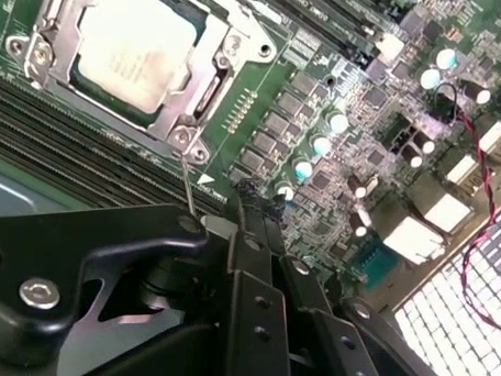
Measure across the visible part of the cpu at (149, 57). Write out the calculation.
Physical span: about 4.7 cm
Opposite edges: (86, 13), (183, 82)
Span in the image = sqrt((183 - 86)^2 + (82 - 13)^2) = 119 px
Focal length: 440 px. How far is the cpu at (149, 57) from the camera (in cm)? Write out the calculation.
Depth = focal length * physical span / span in the image = 440 * 4.7 / 119 = 17.4 cm
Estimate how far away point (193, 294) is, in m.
0.112
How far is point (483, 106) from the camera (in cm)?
19.2
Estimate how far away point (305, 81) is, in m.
0.187
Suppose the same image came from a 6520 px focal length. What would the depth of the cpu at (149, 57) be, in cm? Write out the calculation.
Depth = focal length * physical span / span in the image = 6520 * 4.7 / 119 = 257.5 cm
